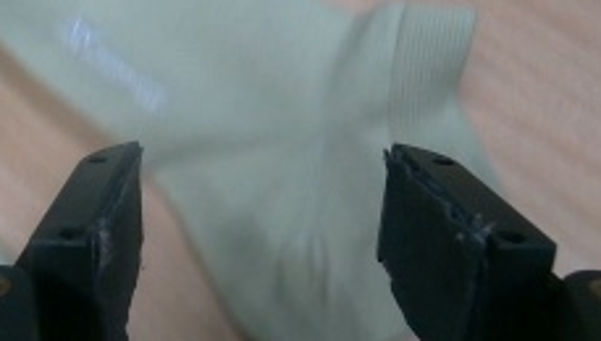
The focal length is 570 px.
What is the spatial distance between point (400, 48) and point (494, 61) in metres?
0.026

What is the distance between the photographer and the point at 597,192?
157mm

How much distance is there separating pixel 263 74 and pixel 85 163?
3.14 inches

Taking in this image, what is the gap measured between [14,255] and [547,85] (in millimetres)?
149

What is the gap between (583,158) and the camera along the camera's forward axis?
0.527 ft

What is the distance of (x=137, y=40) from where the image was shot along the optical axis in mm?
163

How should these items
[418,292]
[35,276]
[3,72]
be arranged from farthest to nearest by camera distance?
[3,72]
[418,292]
[35,276]

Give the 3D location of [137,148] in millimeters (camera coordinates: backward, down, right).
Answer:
(-102, -4, -30)

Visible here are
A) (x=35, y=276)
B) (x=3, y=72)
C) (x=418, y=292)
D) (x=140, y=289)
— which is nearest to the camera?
(x=35, y=276)

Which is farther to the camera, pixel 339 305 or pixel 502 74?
pixel 502 74

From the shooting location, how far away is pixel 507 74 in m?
0.170

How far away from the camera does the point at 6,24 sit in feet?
0.529

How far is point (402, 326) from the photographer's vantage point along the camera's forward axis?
13.7 cm

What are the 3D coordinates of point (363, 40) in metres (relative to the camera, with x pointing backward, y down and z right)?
(-0.170, -0.038, 0.017)

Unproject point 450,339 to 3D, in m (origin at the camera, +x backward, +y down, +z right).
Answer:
(-0.082, 0.023, 0.020)

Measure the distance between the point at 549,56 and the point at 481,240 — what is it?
115 millimetres

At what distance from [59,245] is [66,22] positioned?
11.9cm

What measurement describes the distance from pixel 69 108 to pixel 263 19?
0.063 meters

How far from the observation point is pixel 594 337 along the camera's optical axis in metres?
0.066

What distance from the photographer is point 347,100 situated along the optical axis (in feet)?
0.529

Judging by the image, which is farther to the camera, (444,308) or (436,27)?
(436,27)

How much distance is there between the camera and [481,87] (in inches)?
6.57

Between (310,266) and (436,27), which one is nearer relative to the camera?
(310,266)
